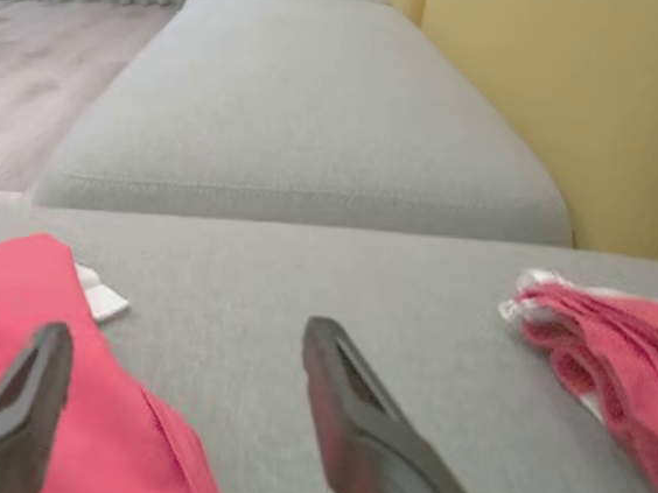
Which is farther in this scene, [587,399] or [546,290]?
[546,290]

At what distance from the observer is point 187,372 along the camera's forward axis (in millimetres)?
259

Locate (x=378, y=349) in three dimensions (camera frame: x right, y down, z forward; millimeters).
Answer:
(24, 52, 302)

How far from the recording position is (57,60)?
2.20 m

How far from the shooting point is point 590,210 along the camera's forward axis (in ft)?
2.13

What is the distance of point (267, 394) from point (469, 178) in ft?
1.36

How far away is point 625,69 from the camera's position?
24.97 inches

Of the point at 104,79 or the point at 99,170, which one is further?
the point at 104,79

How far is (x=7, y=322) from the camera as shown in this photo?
0.23 m

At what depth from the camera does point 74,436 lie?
7.60 inches

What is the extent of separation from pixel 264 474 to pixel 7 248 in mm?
191

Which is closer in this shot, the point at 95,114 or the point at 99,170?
the point at 99,170

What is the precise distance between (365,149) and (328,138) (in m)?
0.04

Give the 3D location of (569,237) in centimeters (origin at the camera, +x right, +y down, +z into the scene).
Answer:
(23.0, -0.7, 64.1)

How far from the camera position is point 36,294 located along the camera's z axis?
25.4 cm

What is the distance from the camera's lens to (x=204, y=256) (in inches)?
14.11

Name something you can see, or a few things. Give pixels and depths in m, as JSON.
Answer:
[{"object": "grey cushion", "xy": [319, 293], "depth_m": 0.339}]

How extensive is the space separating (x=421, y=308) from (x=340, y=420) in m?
0.26
